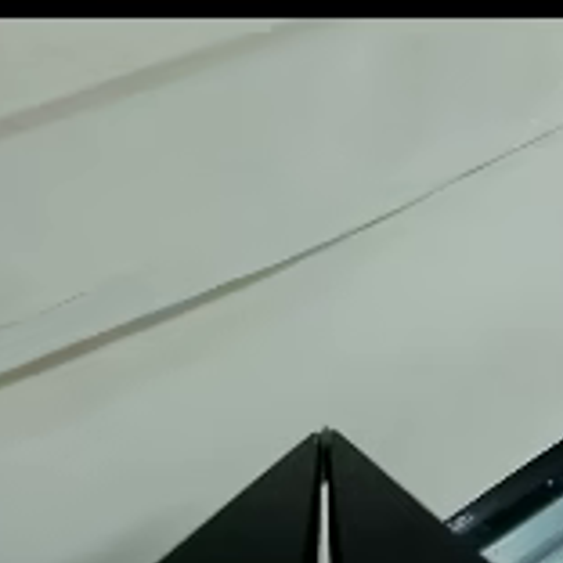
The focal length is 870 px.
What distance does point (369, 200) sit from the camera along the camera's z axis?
33.1cm

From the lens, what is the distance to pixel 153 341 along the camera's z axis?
30.0 cm

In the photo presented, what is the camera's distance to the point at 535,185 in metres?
0.365

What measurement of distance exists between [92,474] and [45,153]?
0.109 metres

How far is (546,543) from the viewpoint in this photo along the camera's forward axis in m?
0.392

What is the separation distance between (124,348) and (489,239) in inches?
6.18

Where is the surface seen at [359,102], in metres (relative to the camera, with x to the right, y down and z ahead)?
(0.029, -0.066, 0.325)

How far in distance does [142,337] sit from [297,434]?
2.87 inches

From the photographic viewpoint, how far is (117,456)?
0.299 metres

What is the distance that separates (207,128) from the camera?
30.1 centimetres

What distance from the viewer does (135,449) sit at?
0.302 meters

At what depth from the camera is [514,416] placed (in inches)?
14.72

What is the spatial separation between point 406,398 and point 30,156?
0.171 m

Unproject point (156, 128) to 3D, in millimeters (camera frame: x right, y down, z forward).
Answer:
(-41, -51, 293)

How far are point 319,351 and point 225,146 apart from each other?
8.4 centimetres

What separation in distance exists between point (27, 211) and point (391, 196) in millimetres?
136

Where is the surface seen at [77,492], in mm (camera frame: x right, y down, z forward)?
(-70, 72, 294)

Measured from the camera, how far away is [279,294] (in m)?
0.319

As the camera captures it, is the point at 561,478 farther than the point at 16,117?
Yes
